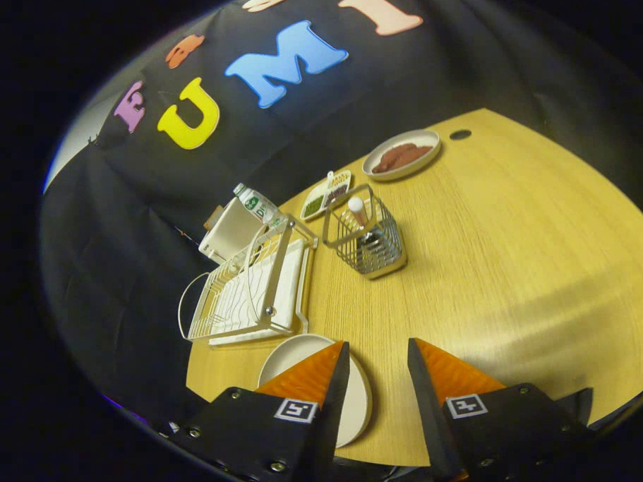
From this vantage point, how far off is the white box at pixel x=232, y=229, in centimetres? around 64.4 cm
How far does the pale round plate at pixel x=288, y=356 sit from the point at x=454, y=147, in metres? around 0.565 m
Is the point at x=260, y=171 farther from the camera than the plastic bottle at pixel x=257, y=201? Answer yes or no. yes
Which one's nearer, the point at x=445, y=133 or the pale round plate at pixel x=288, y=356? the pale round plate at pixel x=288, y=356
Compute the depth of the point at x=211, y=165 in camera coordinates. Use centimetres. around 81.4 cm
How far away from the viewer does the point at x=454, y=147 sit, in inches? around 16.1 in
